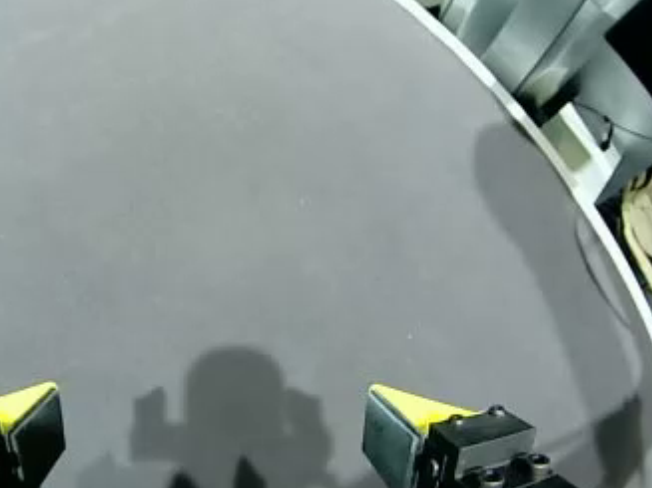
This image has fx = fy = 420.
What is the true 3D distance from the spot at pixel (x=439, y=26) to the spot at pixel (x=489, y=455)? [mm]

approximately 580 millimeters

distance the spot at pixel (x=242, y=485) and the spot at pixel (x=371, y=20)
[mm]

approximately 514 millimeters

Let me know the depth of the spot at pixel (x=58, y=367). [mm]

approximately 244 millimeters

